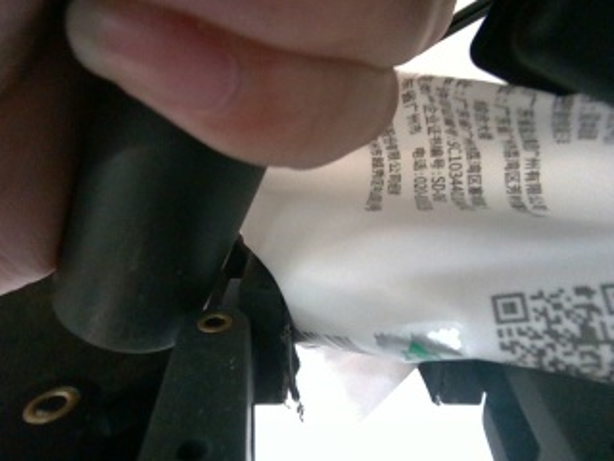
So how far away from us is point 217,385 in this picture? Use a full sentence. Relative to the camera, point 217,385 sits at a depth of 2.3 in.
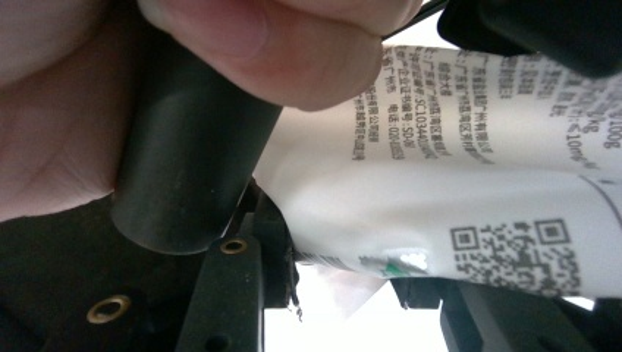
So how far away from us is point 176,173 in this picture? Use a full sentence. Relative to the camera, point 176,173 sits at a depth of 3.1 in.
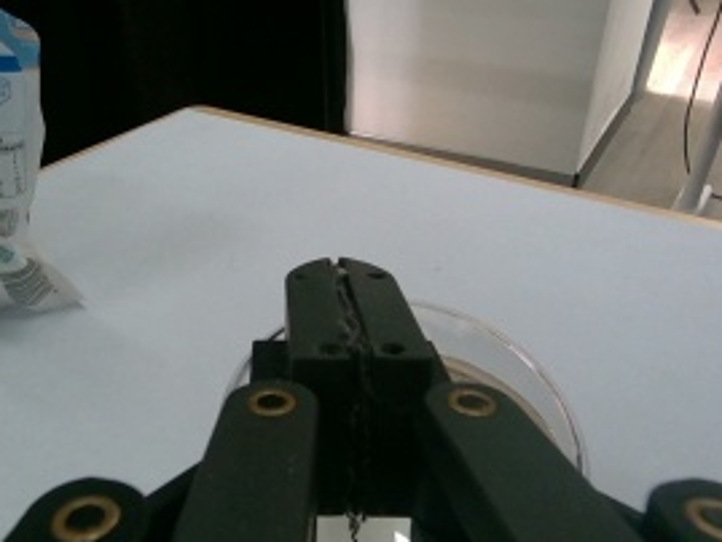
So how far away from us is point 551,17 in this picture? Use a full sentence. Relative to the camera, point 551,17 sits at a depth of 59.6 in.
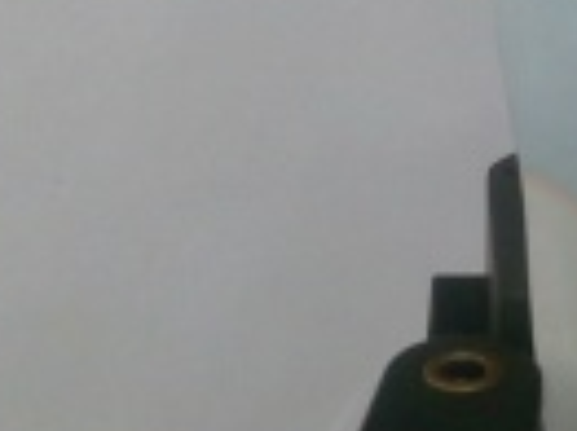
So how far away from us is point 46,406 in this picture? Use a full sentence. Relative to the camera, point 46,406 sits at a depth of 10.1 in.
